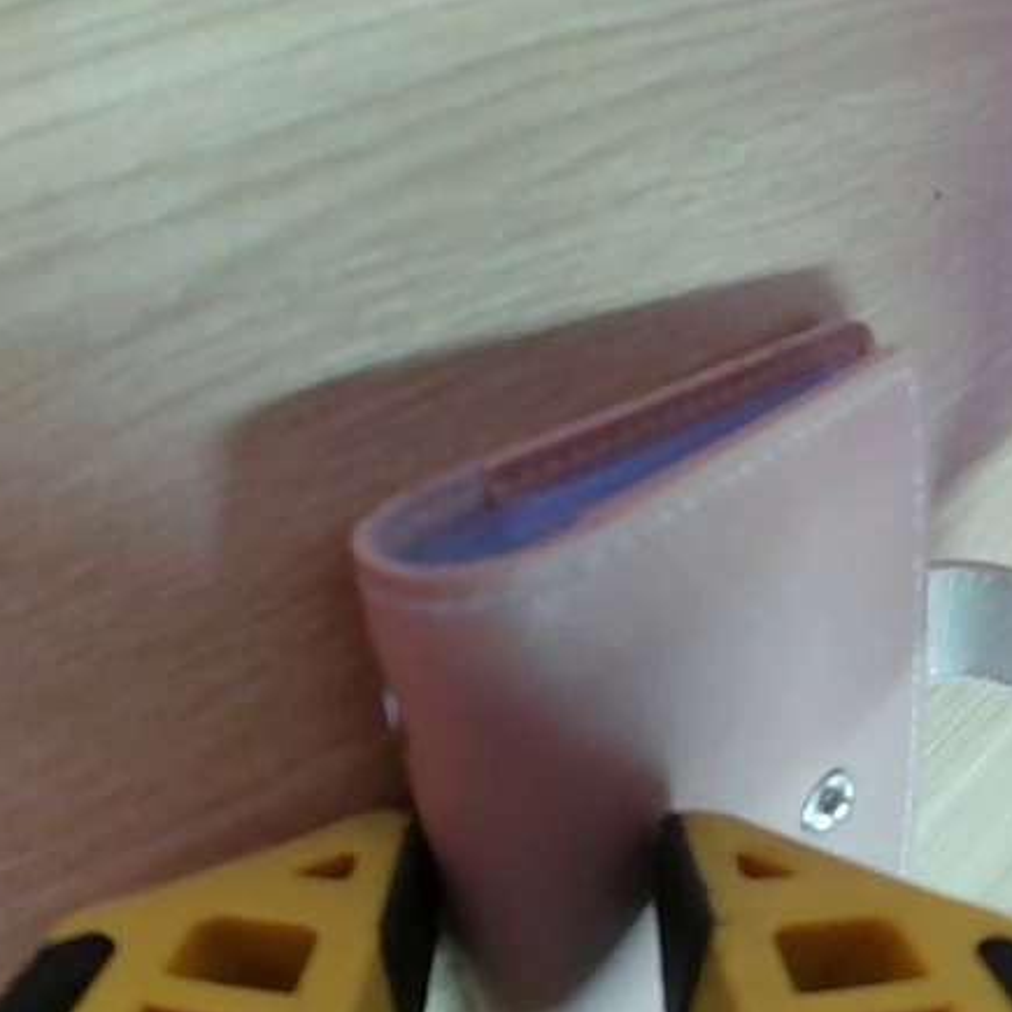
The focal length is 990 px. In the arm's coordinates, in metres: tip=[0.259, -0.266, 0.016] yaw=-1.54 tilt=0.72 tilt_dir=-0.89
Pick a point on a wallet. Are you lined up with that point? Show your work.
Wallet: pixel (633, 617)
Going straight down, the gripper lands at: (551, 848)
Error right in the picture ~ 0.002 m
Error up in the picture ~ 0.027 m
Picture right, in the arm's axes = (cos(yaw), sin(yaw)) = (cos(-1.54), sin(-1.54)) = (0.031, -1.000)
Picture up, in the arm's axes = (-sin(yaw), cos(yaw)) = (1.000, 0.031)
Move = error right * picture right + error up * picture up = 0.002 * (0.031, -1.000) + 0.027 * (1.000, 0.031) = (0.027, -0.001) m
New position = tip + move = (0.259, -0.266) + (0.027, -0.001) = (0.286, -0.267) m
Length of the move = sqrt(0.027**2 + (-0.001)**2) = 0.027 m
Lined up (within 0.02 m)? 0.027 >= 0.02, so no
